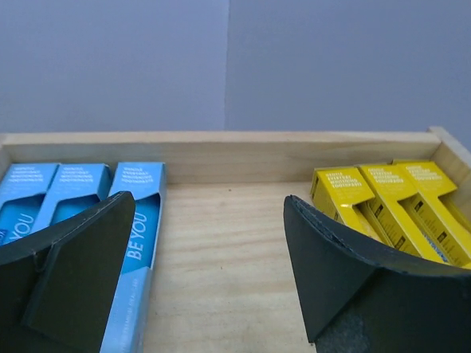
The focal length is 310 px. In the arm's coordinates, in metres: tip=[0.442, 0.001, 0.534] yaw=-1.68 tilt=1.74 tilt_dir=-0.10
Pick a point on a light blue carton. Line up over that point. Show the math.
Light blue carton: pixel (144, 179)
Spot straight below the gripper: (200, 297)
Offset right in the image ~ -0.051 m
Offset up in the image ~ 0.078 m
Image right, in the arm's axes = (cos(yaw), sin(yaw)) = (cos(-1.68), sin(-1.68)) = (-0.109, -0.994)
Image up, in the arm's axes = (-sin(yaw), cos(yaw)) = (0.994, -0.109)
Move = offset right * image right + offset up * image up = -0.051 * (-0.109, -0.994) + 0.078 * (0.994, -0.109) = (0.083, 0.042) m
Goal = tip + move = (0.442, 0.001) + (0.083, 0.042) = (0.525, 0.043) m
Length of the move = sqrt(0.083**2 + 0.042**2) = 0.093 m
Lined up already (within 0.02 m)? 0.093 >= 0.02, so no
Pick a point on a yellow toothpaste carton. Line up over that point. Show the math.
Yellow toothpaste carton: pixel (339, 190)
Spot straight below the gripper: (200, 297)
Offset right in the image ~ 0.104 m
Offset up in the image ~ 0.074 m
Image right, in the arm's axes = (cos(yaw), sin(yaw)) = (cos(-1.68), sin(-1.68)) = (-0.109, -0.994)
Image up, in the arm's axes = (-sin(yaw), cos(yaw)) = (0.994, -0.109)
Move = offset right * image right + offset up * image up = 0.104 * (-0.109, -0.994) + 0.074 * (0.994, -0.109) = (0.062, -0.111) m
Goal = tip + move = (0.442, 0.001) + (0.062, -0.111) = (0.504, -0.110) m
Length of the move = sqrt(0.062**2 + (-0.111)**2) = 0.127 m
Lined up already (within 0.02 m)? 0.127 >= 0.02, so no
